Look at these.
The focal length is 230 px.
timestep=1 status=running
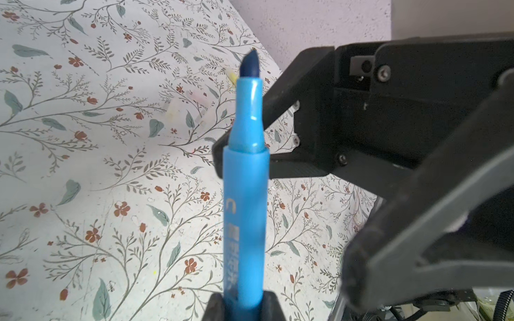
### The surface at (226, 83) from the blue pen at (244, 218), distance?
~0.444 meters.

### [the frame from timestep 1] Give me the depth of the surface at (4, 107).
~0.228 meters.

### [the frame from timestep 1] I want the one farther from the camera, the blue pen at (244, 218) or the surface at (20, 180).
The surface at (20, 180).

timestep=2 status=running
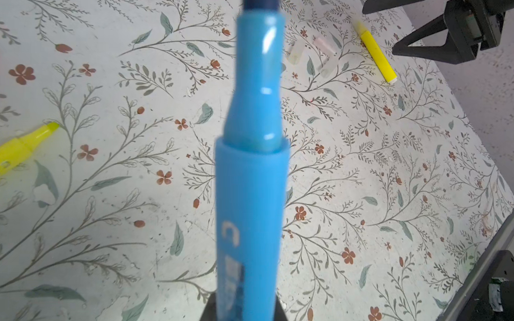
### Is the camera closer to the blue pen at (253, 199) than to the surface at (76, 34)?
Yes.

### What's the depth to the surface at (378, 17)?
~0.507 meters.

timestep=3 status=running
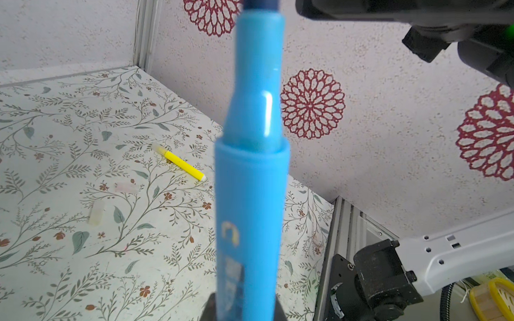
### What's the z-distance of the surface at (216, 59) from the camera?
~0.684 meters.

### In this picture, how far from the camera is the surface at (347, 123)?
~0.603 meters.

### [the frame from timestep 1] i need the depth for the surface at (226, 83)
~0.483 meters.

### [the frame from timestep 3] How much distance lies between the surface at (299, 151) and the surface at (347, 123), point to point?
~0.145 meters.

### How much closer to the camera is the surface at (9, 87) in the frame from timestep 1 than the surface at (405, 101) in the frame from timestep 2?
0.202 meters.

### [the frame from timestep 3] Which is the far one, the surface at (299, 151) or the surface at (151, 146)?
The surface at (299, 151).

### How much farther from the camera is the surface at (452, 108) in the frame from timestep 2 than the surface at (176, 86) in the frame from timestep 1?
0.127 meters.

